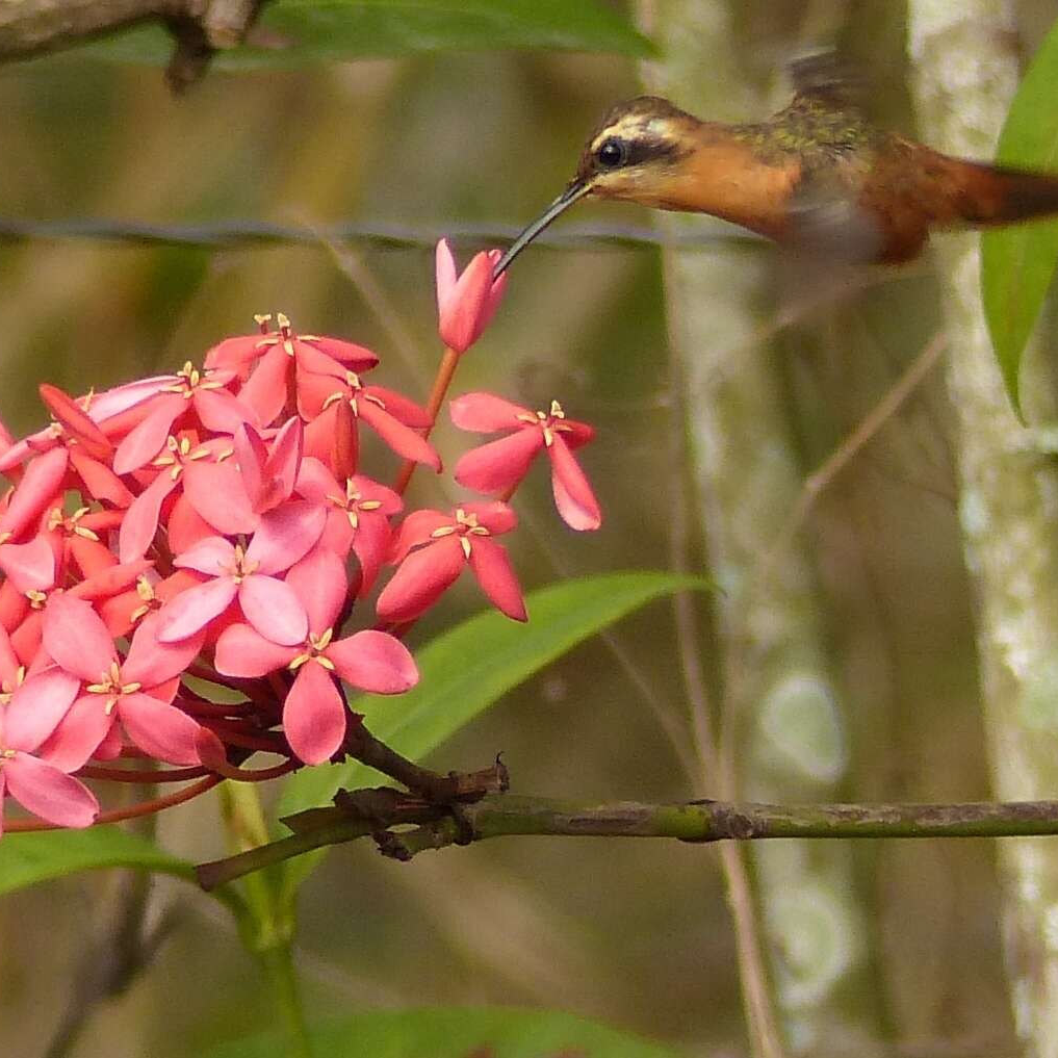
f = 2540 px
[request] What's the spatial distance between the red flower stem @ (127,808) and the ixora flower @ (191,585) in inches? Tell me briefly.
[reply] I get 1.4 inches.
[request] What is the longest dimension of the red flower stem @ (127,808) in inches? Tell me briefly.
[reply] Somewhere around 1.3 inches.
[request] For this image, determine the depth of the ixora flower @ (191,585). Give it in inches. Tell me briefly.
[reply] Looks like 14.0 inches.
